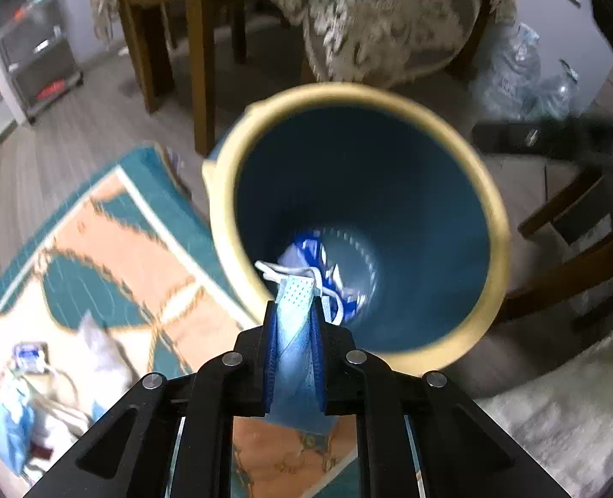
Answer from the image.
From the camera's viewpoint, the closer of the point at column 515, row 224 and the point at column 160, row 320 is the point at column 160, row 320.
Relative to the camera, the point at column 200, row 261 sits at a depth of 18.5 centimetres.
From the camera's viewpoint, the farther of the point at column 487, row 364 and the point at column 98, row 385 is the point at column 487, row 364.
